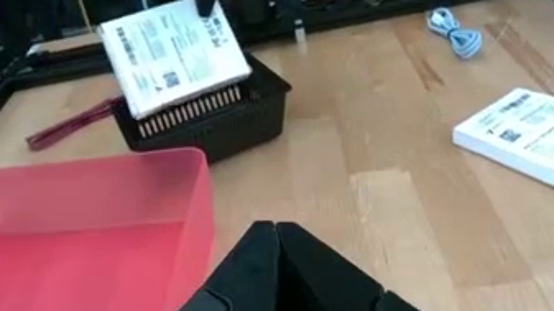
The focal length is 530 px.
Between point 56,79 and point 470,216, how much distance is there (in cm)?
57.6

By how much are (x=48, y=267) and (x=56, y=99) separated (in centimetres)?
32.9

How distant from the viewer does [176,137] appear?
1.522ft

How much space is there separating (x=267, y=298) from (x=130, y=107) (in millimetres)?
404

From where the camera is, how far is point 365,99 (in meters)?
0.550

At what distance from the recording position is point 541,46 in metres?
0.579

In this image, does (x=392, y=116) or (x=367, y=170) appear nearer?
(x=367, y=170)

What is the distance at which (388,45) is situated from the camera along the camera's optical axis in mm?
641

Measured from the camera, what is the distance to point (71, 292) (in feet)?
1.285

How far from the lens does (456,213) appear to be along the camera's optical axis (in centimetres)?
40.3

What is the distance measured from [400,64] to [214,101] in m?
0.222

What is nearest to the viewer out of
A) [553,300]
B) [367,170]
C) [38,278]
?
[553,300]

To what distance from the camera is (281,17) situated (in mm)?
697

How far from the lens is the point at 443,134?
19.02 inches

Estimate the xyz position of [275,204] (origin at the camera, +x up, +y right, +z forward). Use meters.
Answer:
(-0.040, -0.003, 0.440)

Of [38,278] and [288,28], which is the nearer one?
[38,278]

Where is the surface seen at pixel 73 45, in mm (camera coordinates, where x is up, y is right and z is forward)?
(172, -319, 800)

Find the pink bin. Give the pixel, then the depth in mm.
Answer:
[17, 285], 404 mm
